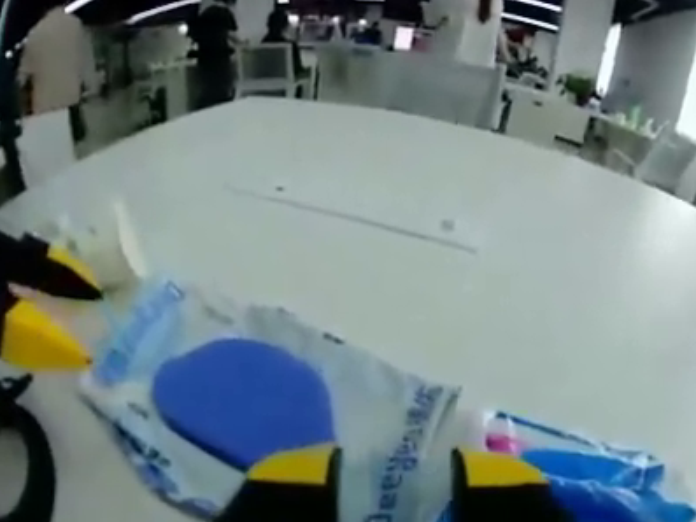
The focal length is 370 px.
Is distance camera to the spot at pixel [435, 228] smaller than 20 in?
yes
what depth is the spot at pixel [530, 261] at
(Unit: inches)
13 in
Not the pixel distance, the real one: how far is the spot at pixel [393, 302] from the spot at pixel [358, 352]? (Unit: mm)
68 mm
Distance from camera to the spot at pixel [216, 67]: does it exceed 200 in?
no
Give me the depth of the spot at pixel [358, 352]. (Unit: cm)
22 cm
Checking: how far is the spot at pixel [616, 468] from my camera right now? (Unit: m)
0.14 m
